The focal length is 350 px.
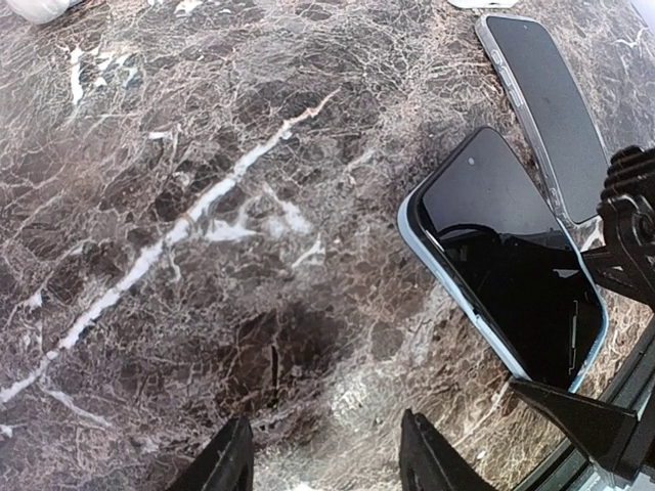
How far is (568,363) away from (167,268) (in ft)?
0.67

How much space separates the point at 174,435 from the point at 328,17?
221 mm

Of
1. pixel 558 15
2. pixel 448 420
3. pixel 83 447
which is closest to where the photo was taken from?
pixel 83 447

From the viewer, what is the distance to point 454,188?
0.477ft

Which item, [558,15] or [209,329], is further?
[558,15]

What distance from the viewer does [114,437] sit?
4.72 inches

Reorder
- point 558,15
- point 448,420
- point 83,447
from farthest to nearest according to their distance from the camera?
1. point 558,15
2. point 448,420
3. point 83,447

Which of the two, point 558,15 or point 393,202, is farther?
point 558,15

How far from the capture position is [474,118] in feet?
0.57

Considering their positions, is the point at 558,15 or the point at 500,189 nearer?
the point at 500,189

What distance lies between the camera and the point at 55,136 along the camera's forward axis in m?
0.13

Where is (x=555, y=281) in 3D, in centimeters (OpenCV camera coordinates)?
(12.2, 1.8, 15.3)

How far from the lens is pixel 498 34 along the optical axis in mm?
175

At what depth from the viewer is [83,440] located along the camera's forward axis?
0.12 m

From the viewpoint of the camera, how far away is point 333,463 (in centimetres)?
13.6

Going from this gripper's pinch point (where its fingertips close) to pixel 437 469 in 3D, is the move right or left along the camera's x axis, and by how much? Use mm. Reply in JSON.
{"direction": "right", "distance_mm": 23}

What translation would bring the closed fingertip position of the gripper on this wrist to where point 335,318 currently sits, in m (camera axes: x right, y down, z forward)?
(0.004, -0.024, 0.053)

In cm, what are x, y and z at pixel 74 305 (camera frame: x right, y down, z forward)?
(-10.5, 2.5, 12.5)

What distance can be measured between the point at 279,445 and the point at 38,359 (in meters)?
0.12

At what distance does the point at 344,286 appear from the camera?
0.486 feet

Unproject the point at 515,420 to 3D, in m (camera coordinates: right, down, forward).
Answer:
(0.108, 0.095, 0.156)

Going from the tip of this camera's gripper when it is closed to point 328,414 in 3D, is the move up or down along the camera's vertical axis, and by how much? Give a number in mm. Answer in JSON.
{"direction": "down", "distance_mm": 18}

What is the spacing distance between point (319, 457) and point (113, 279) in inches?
4.62

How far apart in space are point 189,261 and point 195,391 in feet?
0.18

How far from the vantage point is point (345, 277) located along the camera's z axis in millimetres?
149

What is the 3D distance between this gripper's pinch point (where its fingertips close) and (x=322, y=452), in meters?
0.06

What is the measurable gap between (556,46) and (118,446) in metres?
0.36
